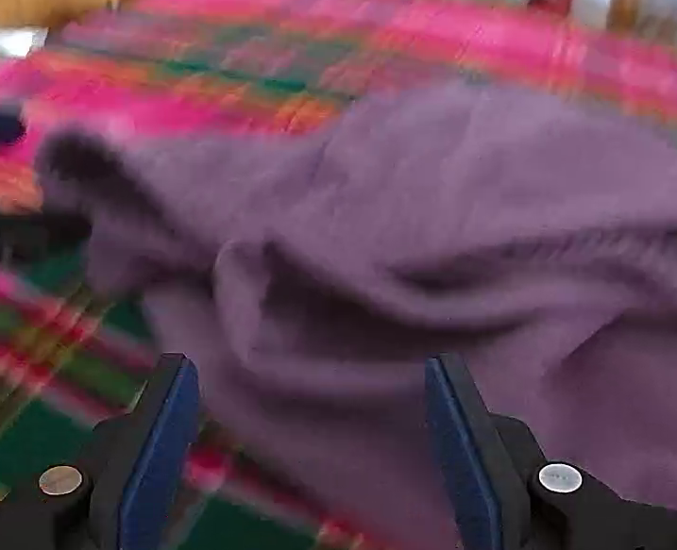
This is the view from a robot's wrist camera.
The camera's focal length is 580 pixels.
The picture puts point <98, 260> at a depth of 207 mm.
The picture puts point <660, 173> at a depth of 167 mm.
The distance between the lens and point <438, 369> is 113 mm.
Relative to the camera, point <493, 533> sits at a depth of 74 mm.
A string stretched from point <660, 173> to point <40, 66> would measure 430 mm.
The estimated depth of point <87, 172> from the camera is 186 mm.
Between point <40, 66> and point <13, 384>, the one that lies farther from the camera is point <40, 66>.
